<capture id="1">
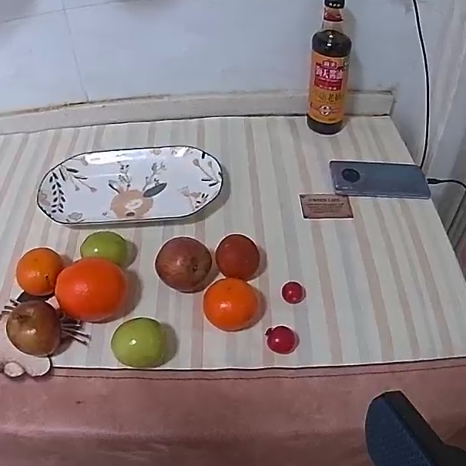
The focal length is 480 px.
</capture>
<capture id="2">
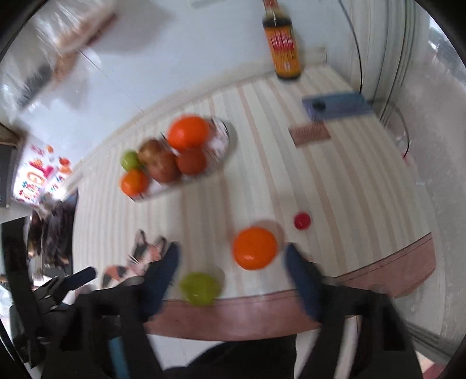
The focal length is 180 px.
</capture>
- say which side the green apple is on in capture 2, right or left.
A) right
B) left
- B)
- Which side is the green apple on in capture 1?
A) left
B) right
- A)
